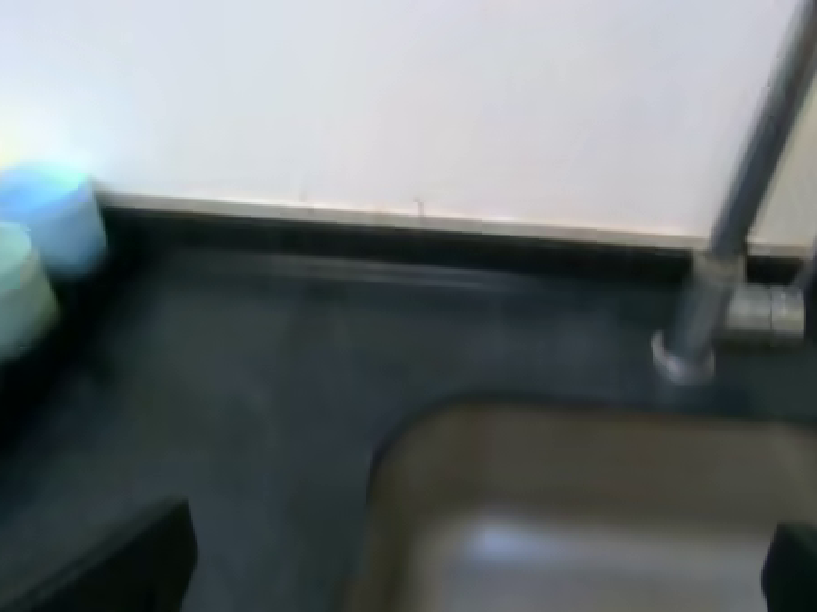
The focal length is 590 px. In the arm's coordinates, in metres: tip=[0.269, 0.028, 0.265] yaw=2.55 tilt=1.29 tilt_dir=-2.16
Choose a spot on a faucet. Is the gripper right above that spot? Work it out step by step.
Faucet: at (752, 199)
Going straight down, the gripper lands: below the picture
Offset right in the picture ≈ 0.174 m
Offset up in the picture ≈ 0.297 m
Picture right, in the arm's axes = (cos(yaw), sin(yaw)) = (cos(2.55), sin(2.55)) = (-0.830, 0.558)
Picture up, in the arm's axes = (-sin(yaw), cos(yaw)) = (-0.558, -0.830)
Move = offset right × picture right + offset up × picture up = 0.174 × (-0.830, 0.558) + 0.297 × (-0.558, -0.830) = (-0.310, -0.149) m
Goal = tip + move = (0.269, 0.028) + (-0.310, -0.149) = (-0.041, -0.121) m
Length of the move = √((-0.310)² + (-0.149)²) = 0.344 m
Lined up (within 0.02 m)? 0.344 ≥ 0.02, so no
